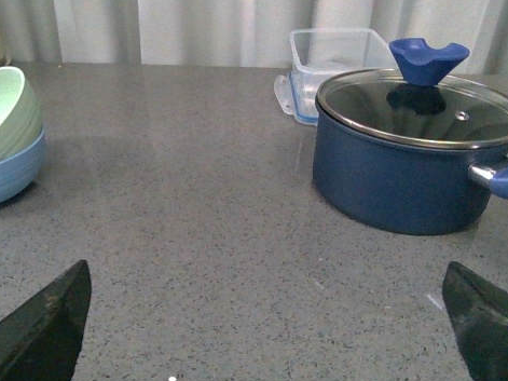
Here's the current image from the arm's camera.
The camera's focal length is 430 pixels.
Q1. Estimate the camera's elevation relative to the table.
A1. ~22.6 centimeters

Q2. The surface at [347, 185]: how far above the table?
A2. ~3.3 centimeters

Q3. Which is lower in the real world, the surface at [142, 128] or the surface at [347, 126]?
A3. the surface at [142, 128]

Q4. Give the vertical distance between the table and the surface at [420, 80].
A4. ~11.4 centimeters

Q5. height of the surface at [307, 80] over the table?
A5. ~5.9 centimeters

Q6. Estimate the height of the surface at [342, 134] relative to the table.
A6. ~7.7 centimeters

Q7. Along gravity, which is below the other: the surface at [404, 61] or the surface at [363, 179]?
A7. the surface at [363, 179]

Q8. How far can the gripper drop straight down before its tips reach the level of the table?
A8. ~15.6 centimeters

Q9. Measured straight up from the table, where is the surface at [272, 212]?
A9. ~0.0 centimeters

